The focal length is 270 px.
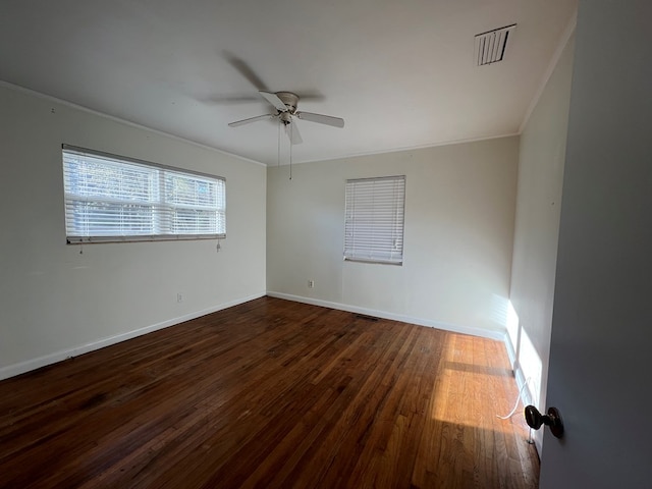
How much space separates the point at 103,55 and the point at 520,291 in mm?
3891

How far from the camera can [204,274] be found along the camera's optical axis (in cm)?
397

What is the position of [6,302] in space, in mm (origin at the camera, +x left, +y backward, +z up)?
(2781, -2309, -501)

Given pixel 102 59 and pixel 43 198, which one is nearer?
pixel 102 59

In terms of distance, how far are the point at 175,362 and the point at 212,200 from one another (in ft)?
7.69

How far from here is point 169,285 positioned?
139 inches

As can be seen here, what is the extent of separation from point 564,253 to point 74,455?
2.59 m

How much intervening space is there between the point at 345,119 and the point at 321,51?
1094 mm

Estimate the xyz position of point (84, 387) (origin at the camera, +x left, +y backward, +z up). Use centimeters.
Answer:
(201, -221, -119)

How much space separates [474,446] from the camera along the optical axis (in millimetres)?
1686

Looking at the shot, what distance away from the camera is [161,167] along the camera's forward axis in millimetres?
3363

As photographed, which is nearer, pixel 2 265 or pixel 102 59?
pixel 102 59

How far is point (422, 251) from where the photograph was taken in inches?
145

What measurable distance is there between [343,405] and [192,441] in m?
1.05

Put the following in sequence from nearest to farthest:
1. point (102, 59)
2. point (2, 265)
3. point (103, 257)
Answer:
point (102, 59) < point (2, 265) < point (103, 257)

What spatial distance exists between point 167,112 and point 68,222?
4.85 ft

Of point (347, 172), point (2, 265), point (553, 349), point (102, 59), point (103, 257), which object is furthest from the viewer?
point (347, 172)

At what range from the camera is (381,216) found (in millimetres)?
3973

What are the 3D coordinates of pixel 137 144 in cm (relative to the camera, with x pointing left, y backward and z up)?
(222, -312, 118)

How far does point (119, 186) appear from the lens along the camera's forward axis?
118 inches

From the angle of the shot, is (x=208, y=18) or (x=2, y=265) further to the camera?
(x=2, y=265)

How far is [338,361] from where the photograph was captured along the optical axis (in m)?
2.71

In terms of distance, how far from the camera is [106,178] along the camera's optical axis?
289 cm
